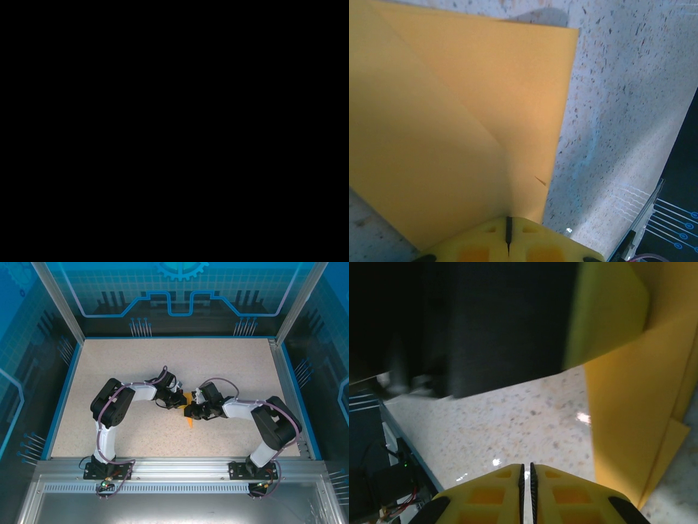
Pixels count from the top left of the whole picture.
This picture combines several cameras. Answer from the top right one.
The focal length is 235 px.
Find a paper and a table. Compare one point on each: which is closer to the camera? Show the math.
Paper: pixel (434, 120), depth ~ 5.4 cm
Table: pixel (626, 108), depth ~ 15.8 cm
Depths: 5.4 < 15.8
Closer to the camera: paper
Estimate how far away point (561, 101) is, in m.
0.09
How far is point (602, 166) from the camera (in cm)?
16.7
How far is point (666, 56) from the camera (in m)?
0.19
